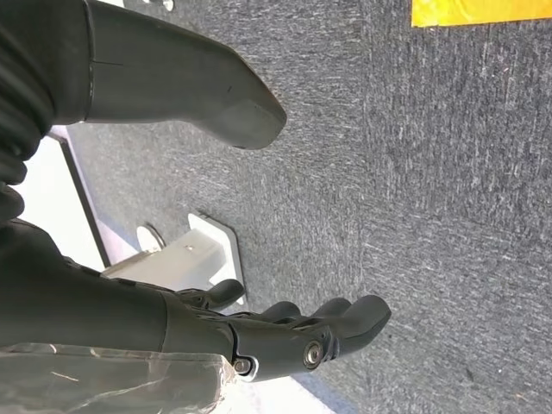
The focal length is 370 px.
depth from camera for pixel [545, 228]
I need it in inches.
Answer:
22 in
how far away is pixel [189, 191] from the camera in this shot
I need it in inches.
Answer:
57 in
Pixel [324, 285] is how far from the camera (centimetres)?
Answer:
103 cm
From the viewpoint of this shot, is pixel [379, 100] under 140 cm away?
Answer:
yes
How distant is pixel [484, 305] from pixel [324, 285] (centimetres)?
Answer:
43 cm
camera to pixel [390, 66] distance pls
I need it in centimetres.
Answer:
65 cm
